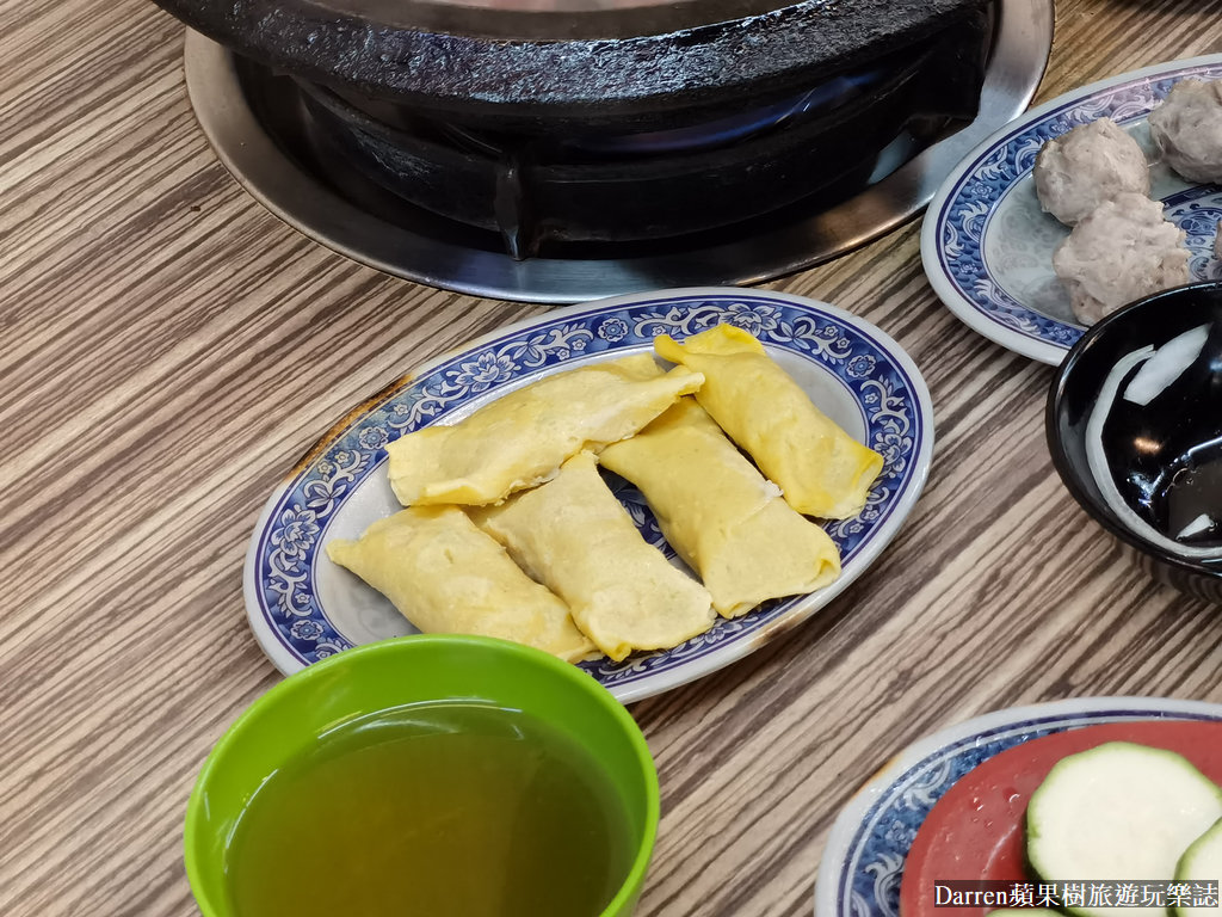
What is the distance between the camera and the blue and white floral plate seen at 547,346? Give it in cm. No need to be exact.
Approximately 69 cm

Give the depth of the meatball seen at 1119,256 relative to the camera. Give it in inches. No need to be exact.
Approximately 25 in

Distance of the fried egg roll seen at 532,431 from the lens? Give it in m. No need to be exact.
Approximately 0.63 m

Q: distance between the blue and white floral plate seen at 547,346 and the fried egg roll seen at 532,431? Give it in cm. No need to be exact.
Approximately 6 cm

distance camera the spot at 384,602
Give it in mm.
Approximately 629 mm

